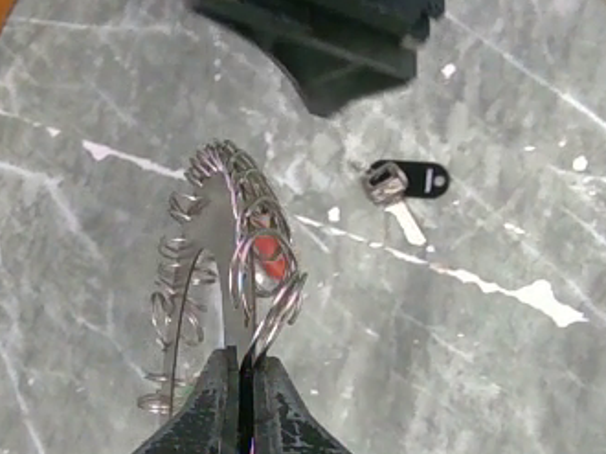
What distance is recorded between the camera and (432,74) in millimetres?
449

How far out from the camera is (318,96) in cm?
35.0

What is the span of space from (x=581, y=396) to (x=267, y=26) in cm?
25.5

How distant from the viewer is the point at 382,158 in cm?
43.9

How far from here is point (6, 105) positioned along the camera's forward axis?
1.620ft

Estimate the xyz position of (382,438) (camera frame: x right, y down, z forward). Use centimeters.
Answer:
(4.4, 11.7, 39.6)

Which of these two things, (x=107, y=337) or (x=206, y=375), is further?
(x=107, y=337)

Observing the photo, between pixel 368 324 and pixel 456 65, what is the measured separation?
6.54 inches

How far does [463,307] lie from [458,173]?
0.079 m

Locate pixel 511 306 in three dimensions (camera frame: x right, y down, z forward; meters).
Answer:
(0.115, 0.044, 0.405)

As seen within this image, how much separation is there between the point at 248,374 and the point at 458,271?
293 millimetres

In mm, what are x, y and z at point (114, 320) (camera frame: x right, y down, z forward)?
(-117, 58, 439)

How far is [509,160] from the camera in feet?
1.402

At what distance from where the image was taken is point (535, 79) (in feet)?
1.437

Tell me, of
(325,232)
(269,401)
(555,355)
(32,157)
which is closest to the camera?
(269,401)

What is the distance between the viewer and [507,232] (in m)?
0.416

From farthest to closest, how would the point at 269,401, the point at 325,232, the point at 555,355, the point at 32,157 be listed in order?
1. the point at 32,157
2. the point at 325,232
3. the point at 555,355
4. the point at 269,401

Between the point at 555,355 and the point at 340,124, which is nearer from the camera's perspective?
the point at 555,355

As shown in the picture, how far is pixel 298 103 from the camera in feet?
1.503

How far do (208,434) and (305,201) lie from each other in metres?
0.334

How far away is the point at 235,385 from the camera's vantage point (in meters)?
0.133

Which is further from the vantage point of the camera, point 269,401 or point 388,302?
point 388,302

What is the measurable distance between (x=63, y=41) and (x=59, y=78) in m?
0.028
